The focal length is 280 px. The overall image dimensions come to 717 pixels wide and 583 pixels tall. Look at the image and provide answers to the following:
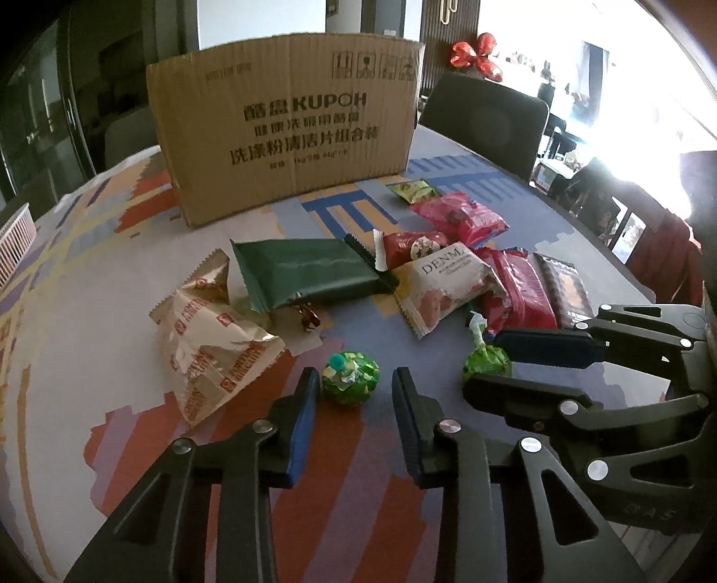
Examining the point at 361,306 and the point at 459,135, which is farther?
the point at 459,135

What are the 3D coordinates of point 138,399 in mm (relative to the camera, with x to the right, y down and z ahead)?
(-122, 53, 113)

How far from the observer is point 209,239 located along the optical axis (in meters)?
0.196

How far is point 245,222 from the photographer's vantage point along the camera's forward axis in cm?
20.9

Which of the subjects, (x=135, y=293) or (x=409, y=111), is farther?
(x=409, y=111)

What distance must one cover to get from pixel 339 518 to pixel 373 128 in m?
0.275

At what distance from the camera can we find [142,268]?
6.93 inches

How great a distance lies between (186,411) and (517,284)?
0.648 ft

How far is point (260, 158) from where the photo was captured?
186mm

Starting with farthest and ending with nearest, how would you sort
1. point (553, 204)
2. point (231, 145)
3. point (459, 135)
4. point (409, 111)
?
point (459, 135) > point (553, 204) > point (409, 111) > point (231, 145)

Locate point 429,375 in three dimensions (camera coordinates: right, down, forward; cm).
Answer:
(3.8, 3.6, 13.3)

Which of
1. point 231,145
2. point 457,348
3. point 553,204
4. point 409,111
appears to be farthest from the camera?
point 553,204

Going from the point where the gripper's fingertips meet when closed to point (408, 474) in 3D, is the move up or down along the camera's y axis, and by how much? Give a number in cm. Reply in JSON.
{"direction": "down", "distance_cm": 3.9}

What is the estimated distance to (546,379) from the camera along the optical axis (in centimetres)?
12.9

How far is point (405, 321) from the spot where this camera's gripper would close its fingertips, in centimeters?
4.4

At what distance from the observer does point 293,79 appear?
0.479ft

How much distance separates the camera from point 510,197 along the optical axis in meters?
0.262

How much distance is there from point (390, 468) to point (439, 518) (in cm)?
3.4

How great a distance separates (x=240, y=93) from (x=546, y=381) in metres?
0.269

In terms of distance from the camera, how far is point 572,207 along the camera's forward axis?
36.3 cm

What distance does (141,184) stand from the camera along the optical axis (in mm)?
286

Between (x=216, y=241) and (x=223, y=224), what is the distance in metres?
0.022

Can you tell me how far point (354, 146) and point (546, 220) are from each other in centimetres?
21.8

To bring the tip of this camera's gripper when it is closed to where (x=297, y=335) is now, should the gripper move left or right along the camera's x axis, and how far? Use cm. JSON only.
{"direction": "left", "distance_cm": 3.1}

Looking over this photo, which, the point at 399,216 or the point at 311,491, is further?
the point at 399,216

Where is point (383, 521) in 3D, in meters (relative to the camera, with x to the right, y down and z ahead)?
(0.012, 0.090, 0.089)

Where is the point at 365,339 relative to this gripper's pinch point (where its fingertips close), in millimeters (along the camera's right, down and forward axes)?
(6, -17, 14)
